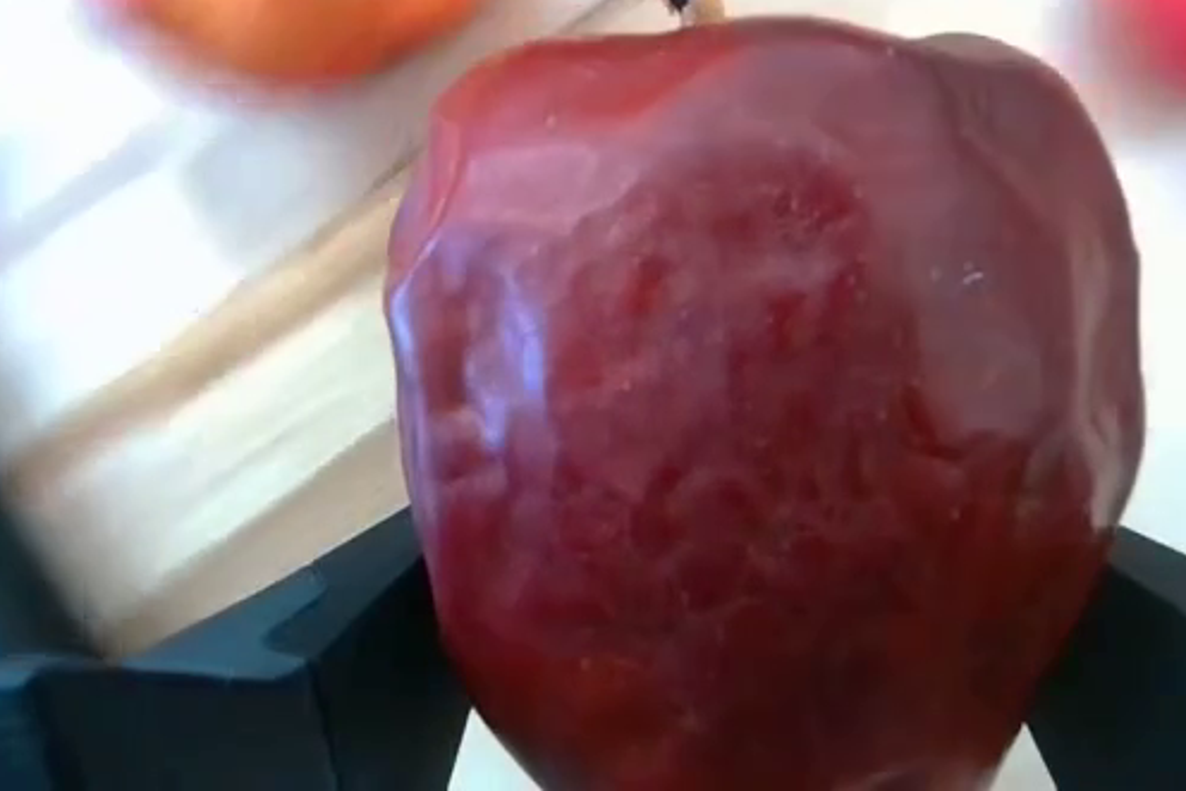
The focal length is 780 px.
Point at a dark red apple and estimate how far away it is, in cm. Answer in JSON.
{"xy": [766, 385], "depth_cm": 5.7}
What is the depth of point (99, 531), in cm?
16.7
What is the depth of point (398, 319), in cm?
6.8
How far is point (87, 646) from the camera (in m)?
0.165
